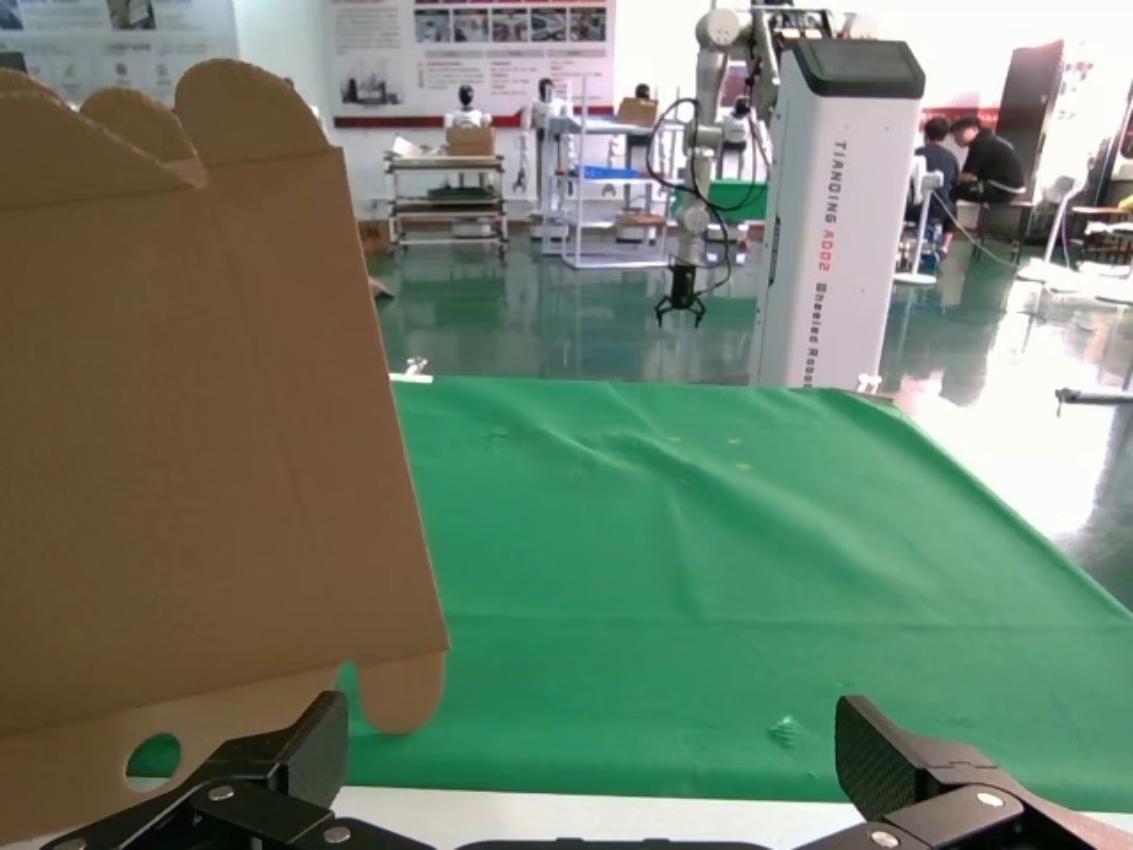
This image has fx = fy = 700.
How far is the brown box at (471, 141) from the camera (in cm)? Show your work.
Physical span: about 34.4 cm
Endpoints: (448, 141), (494, 141)
Apparent span = 494 - 448 = 46 px
Distance = focal length * physical span / apparent span = 700 * 34.4 / 46 = 523.5 cm
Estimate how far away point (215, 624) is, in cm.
29.7
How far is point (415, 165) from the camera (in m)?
5.028
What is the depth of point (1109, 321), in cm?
423.9
